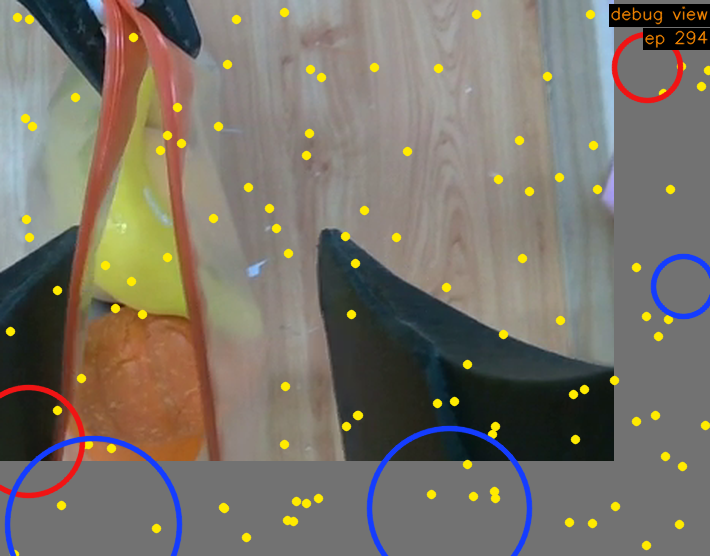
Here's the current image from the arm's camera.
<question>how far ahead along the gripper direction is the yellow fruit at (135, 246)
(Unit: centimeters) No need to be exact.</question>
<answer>2</answer>
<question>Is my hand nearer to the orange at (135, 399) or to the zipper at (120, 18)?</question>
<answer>zipper</answer>
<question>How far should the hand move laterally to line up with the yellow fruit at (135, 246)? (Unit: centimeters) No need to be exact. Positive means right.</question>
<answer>-2</answer>
